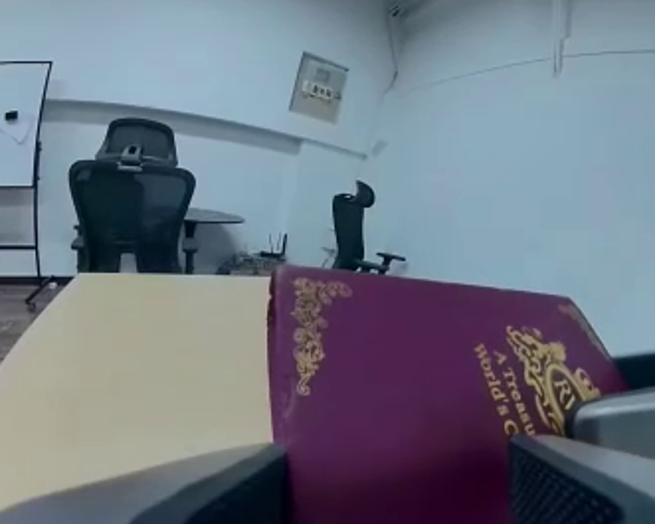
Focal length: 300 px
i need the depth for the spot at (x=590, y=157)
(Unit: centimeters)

110.0 cm, roughly.

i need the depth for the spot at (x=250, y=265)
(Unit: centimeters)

261.7 cm, roughly.

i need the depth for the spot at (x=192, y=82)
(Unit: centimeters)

223.6 cm, roughly.

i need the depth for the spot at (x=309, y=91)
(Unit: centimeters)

258.4 cm, roughly.

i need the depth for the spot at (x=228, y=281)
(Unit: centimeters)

75.3 cm, roughly.

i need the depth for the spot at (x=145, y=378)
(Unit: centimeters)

33.8 cm, roughly.

